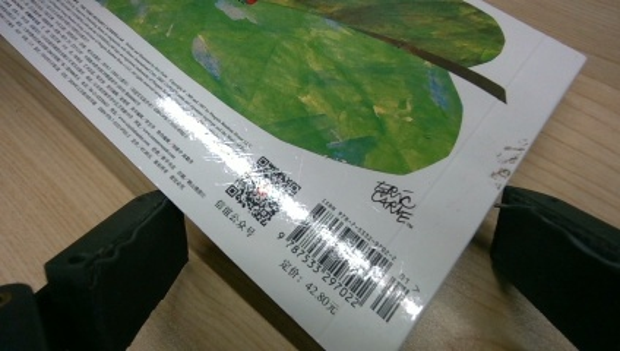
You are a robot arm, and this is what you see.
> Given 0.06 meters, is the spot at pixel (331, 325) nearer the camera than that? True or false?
false
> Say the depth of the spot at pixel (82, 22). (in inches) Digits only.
4.6
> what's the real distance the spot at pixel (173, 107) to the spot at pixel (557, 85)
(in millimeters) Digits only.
123
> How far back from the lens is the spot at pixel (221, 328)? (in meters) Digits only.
0.089
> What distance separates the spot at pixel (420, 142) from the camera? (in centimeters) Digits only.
9.2
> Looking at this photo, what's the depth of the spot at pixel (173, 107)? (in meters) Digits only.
0.099
